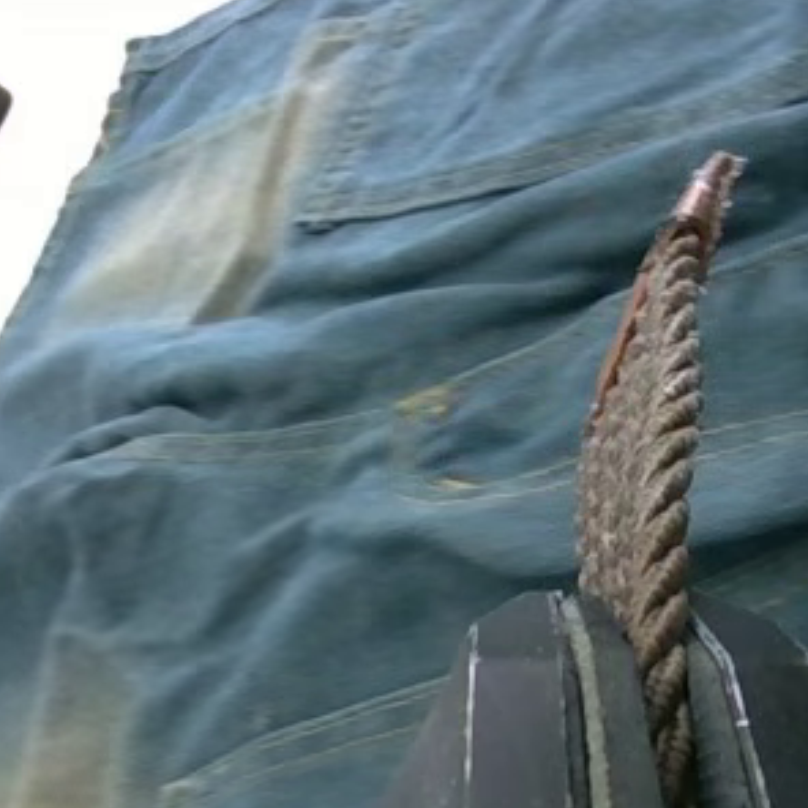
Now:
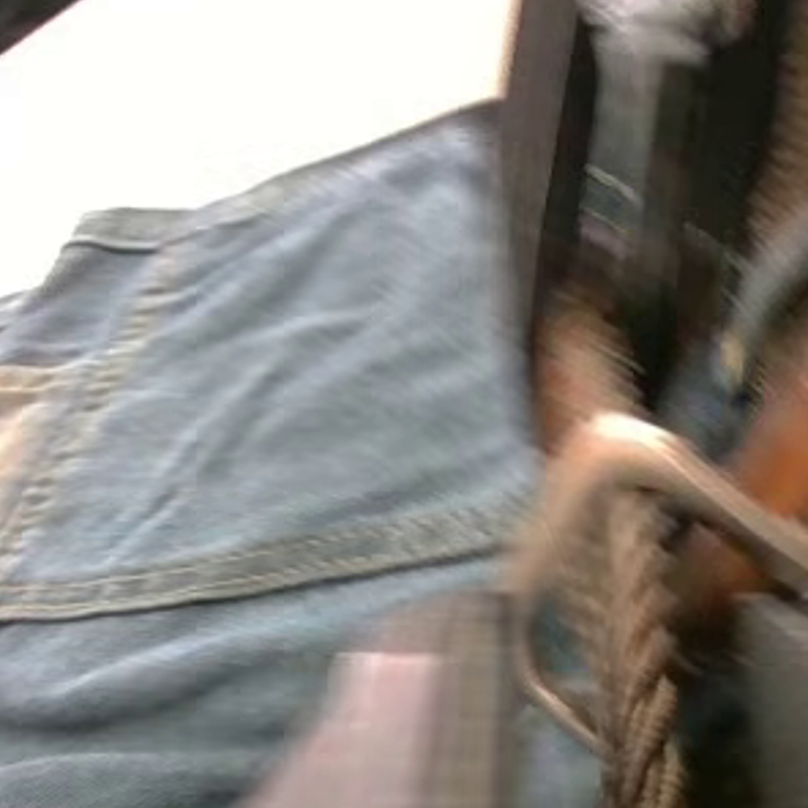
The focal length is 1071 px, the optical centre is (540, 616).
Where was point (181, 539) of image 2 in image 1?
[482, 144]
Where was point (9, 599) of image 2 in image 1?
[343, 204]
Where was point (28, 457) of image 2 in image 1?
[350, 92]
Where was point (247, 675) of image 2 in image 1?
[547, 227]
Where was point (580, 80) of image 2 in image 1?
out of view
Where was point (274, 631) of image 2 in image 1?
[567, 195]
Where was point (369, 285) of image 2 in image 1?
out of view
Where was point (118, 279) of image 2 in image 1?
out of view
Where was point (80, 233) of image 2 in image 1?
out of view
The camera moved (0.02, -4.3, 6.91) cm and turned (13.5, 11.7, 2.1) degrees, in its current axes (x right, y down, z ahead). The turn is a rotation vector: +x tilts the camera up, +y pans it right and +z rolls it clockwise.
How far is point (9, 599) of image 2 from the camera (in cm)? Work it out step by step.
In image 1: (343, 204)
Lens distortion: small
With the camera's turn undone = (343, 204) rotated by (-13.5, -11.7, -2.1) degrees = (113, 470)
Parallax in y = 470 − 599 = -129 px
Pixels from centre = 470 − 616 = -146 px
Depth = (focal length × move down − pixels from centre × move ahead) / parallax = (1071 × (-4.3) − (-146) × 6.91) / (-129) = (-4605.3 − (-1008.86)) / (-129) = -3596.44 / (-129) = 27.9 cm
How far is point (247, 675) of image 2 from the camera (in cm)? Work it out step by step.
In image 1: (547, 227)
Lens distortion: small
With the camera's turn undone = (547, 227) rotated by (-13.5, -11.7, -2.1) degrees = (321, 494)
Parallax in y = 494 − 675 = -181 px
Pixels from centre = 494 − 616 = -122 px
Depth = (focal length × move down − pixels from centre × move ahead) / parallax = (1071 × (-4.3) − (-122) × 6.91) / (-181) = (-4605.3 − (-843.02)) / (-181) = -3762.28 / (-181) = 20.8 cm
